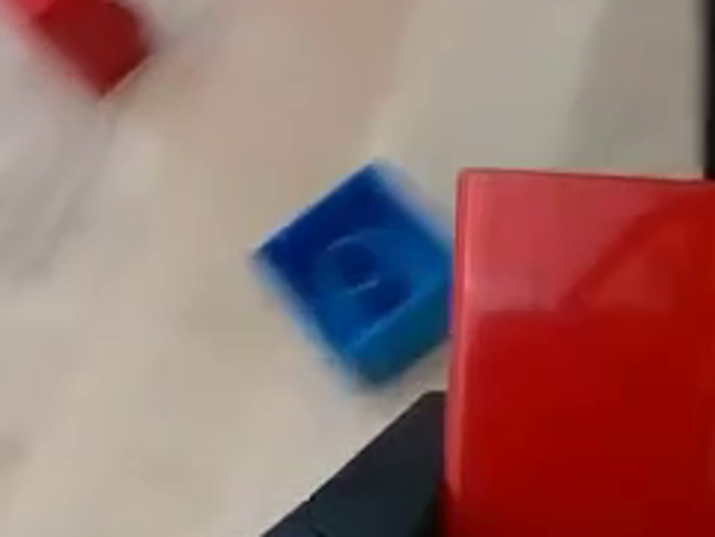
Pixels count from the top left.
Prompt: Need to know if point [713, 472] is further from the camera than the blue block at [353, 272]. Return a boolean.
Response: false

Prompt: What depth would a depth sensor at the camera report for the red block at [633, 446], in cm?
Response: 7.8 cm

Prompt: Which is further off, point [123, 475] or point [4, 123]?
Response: point [4, 123]

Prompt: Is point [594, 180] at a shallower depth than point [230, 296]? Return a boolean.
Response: true

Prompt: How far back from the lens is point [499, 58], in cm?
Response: 22.9 cm

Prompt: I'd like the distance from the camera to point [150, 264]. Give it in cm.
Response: 23.2 cm

